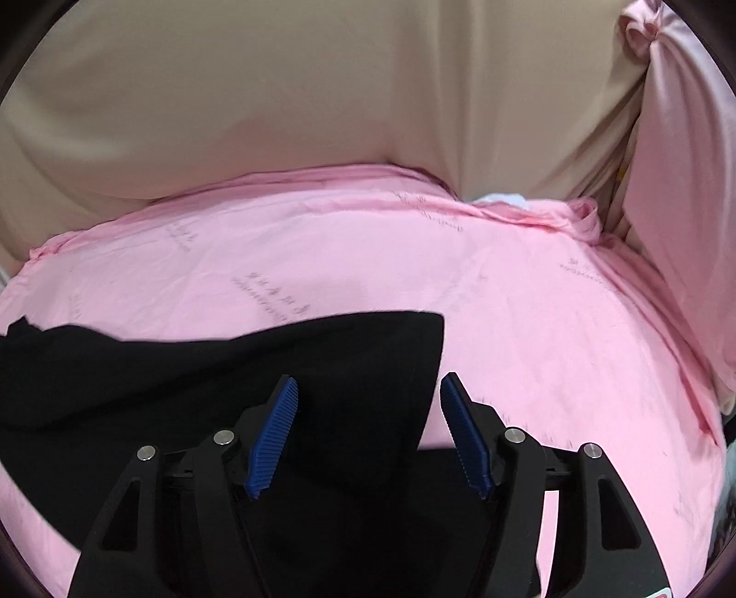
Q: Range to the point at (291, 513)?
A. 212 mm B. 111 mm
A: B
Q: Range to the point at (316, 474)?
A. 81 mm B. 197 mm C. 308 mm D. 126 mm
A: D
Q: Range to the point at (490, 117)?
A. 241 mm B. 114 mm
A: A
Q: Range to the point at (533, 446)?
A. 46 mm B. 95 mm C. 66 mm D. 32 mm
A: C
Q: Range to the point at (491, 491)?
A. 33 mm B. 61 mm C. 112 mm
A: B
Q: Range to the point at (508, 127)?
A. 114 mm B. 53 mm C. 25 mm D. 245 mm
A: D
